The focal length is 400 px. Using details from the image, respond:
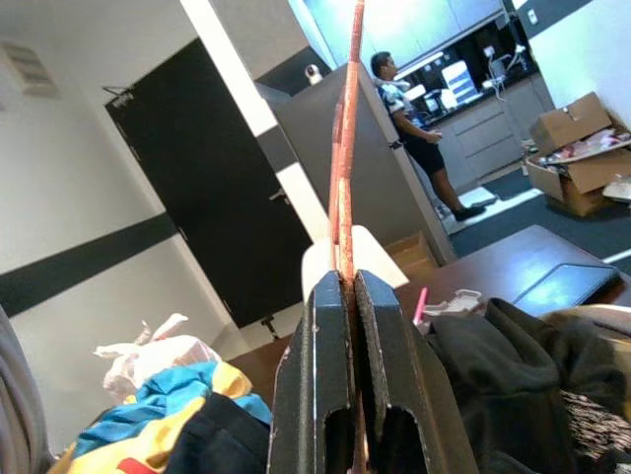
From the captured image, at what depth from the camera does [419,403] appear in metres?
0.065

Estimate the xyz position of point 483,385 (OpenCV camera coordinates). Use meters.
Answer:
(0.098, 0.090, 0.234)

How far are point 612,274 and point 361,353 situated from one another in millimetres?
489

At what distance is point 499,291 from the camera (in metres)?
0.536

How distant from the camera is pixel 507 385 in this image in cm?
22.7

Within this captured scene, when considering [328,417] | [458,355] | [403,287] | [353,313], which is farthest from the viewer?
[403,287]

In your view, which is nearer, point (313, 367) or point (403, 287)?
point (313, 367)

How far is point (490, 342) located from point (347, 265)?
0.663 ft

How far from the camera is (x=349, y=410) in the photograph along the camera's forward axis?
0.066 m

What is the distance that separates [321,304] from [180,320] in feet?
2.739

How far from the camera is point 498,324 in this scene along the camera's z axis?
0.938 ft

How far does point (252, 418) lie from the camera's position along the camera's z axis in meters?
0.315

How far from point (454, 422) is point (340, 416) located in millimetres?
20

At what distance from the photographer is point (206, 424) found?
0.985 feet

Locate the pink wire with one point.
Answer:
(347, 148)

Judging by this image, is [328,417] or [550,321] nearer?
[328,417]

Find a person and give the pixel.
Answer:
(414, 137)

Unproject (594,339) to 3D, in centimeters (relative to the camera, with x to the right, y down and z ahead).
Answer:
(17.9, 6.8, 25.6)

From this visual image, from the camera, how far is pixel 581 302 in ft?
1.392
